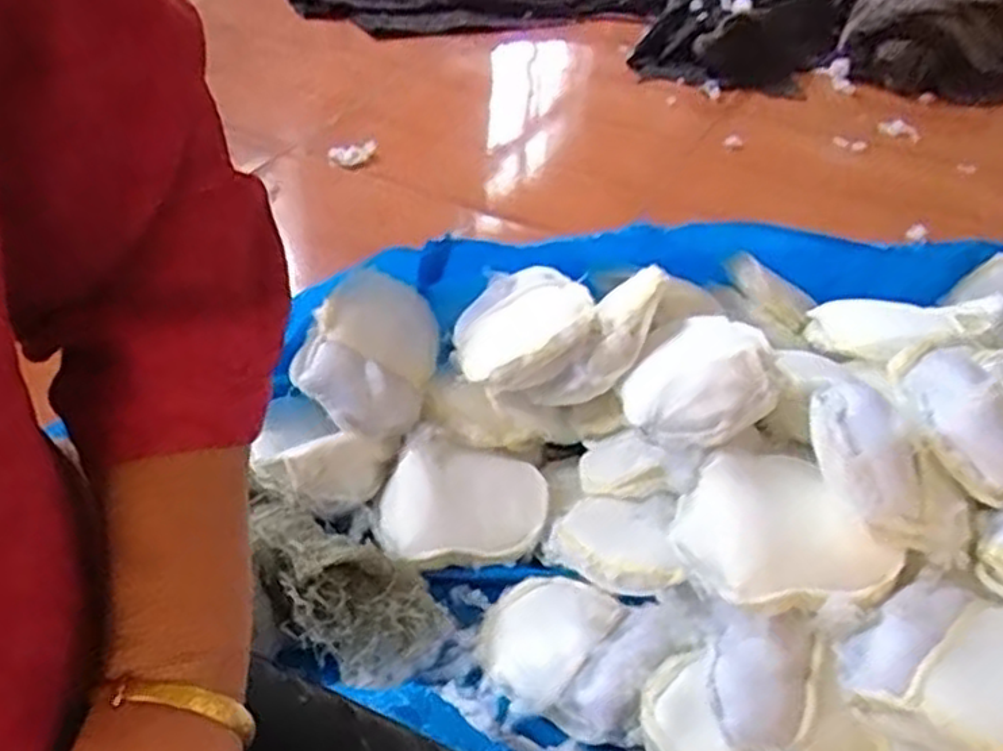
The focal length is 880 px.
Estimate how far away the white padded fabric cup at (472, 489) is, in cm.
90.6
